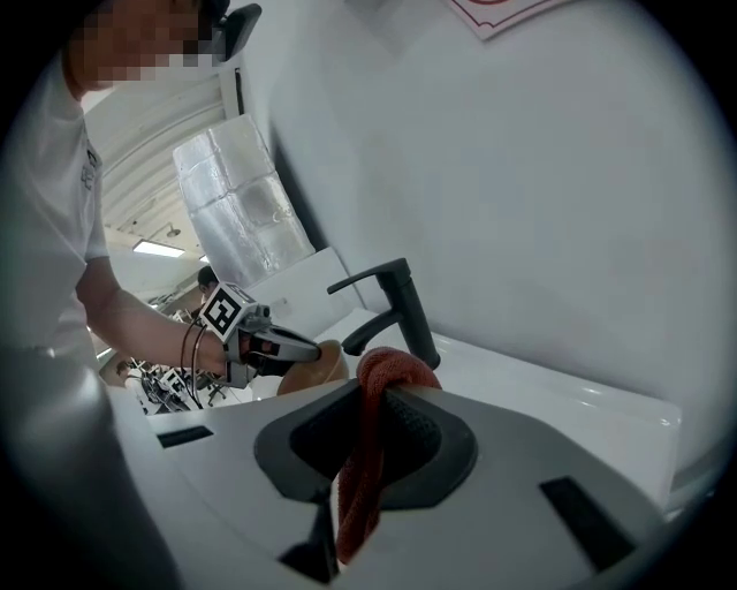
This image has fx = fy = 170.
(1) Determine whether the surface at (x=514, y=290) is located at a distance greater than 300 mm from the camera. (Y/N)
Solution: N.
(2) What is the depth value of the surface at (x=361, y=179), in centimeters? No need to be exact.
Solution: Approximately 32 cm.
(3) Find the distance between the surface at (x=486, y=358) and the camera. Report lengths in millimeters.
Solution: Approximately 227 mm.
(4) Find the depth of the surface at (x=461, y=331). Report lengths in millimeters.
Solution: Approximately 301 mm.
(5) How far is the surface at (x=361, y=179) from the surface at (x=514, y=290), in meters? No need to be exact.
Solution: Approximately 0.34 m.
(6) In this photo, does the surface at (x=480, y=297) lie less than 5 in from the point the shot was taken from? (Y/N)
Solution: N.
